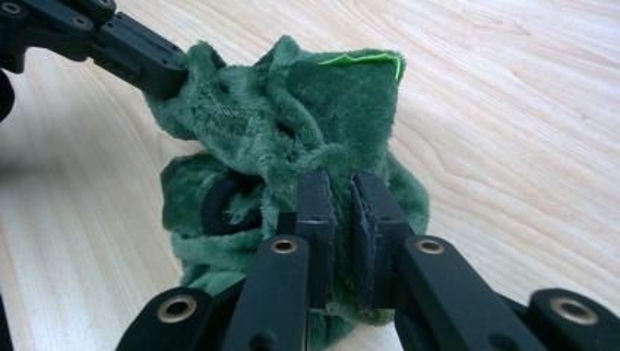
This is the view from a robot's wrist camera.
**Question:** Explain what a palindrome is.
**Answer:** A palindrome is a word or phrase that reads the same forwards and backwards, such as "level".

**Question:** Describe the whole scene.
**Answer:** A bunched-up green plush cloth with a bright green edge and a black loop sits on a light wood-grain surface. Black gripper fingers reach in from the bottom of the photo and hold or press against the cloth. Another black mechanical arm or finger touches it from the upper left.

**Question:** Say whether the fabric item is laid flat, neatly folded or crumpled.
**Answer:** Crumpled in a heap

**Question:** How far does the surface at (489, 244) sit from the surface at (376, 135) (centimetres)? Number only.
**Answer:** 11.0

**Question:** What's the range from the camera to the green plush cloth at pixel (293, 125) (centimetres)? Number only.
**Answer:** 11.9

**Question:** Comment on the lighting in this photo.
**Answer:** The scene is evenly lit, with only soft shadows on the surface.

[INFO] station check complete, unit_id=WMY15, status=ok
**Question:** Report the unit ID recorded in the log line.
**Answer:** WMY15

